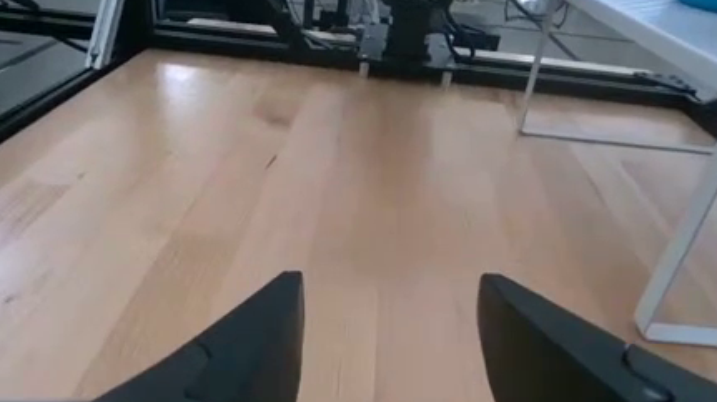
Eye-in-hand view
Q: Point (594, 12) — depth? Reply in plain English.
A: The distance between the lens and point (594, 12) is 16.9 in.
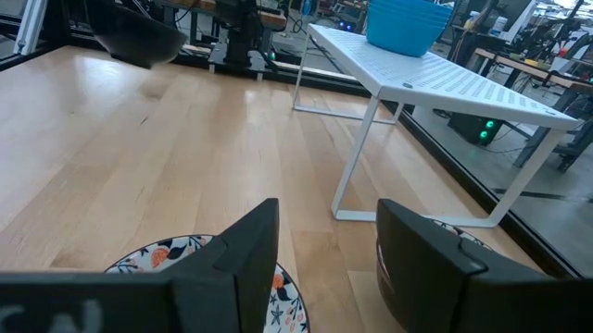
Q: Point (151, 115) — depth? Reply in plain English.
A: The distance between the lens and point (151, 115) is 17.7 in.
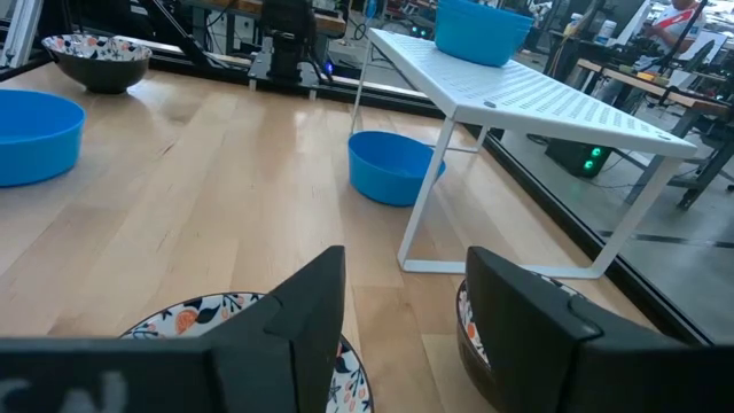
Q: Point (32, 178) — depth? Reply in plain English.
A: The distance between the lens and point (32, 178) is 13.1 in.
